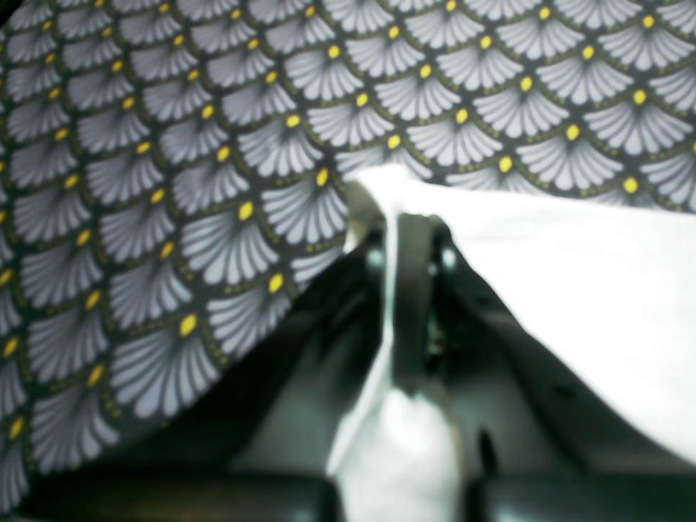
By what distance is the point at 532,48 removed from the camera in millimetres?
148

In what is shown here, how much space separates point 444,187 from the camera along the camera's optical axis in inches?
4.99

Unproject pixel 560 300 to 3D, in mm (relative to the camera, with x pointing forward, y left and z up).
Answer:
(101, -58, -11)

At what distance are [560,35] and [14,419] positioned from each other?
8.99 inches

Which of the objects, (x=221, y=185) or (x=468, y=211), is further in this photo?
(x=221, y=185)

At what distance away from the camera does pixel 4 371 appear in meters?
0.136

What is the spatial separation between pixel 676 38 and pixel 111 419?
0.762 ft

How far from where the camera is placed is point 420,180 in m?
0.130

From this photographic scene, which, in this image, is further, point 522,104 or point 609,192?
point 522,104

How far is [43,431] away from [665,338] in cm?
17.4

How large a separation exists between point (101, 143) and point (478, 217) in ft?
0.506

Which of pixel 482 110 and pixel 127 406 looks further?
pixel 482 110

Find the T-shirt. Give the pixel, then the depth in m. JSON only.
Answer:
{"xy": [653, 304], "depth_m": 0.095}

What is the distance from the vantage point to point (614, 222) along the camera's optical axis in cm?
10.7

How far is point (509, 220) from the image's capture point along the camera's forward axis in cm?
11.4

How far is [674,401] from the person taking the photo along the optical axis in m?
0.086

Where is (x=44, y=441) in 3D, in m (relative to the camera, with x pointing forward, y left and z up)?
(0.122, 0.085, -0.051)

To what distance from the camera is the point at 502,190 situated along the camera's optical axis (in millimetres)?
122
